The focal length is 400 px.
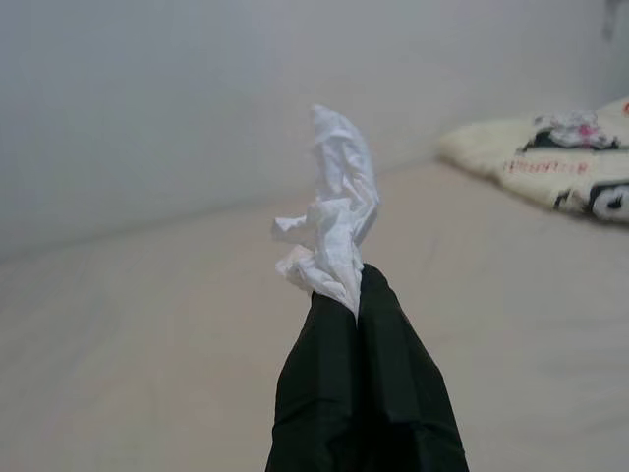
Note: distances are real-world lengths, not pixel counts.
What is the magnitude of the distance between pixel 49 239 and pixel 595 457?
97.9cm

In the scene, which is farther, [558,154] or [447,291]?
[558,154]

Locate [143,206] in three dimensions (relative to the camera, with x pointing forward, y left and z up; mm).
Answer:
(880, 378, 61)

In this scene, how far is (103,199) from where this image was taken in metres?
0.856

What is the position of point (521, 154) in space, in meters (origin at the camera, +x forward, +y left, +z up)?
(0.834, -0.428, 0.165)

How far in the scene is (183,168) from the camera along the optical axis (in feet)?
2.858

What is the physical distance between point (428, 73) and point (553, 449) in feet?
2.695

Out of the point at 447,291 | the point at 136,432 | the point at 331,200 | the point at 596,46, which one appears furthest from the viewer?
the point at 596,46

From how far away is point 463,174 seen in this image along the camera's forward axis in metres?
0.903

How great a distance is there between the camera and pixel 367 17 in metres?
0.856

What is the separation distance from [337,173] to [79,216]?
904 mm

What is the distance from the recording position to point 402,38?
0.889m

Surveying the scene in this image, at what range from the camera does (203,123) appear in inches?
33.52

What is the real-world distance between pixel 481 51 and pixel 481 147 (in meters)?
0.245

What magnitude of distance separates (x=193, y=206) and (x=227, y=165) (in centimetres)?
12.2

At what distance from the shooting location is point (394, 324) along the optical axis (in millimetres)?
73

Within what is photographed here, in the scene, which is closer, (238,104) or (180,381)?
(180,381)

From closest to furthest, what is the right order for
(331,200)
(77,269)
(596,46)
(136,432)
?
(331,200) < (136,432) < (77,269) < (596,46)

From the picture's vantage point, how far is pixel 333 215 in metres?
0.106

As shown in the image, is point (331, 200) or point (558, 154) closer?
point (331, 200)

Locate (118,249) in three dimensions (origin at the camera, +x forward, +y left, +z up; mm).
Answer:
(816, 403, -31)

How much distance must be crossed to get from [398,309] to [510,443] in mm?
351

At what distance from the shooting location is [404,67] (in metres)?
0.914
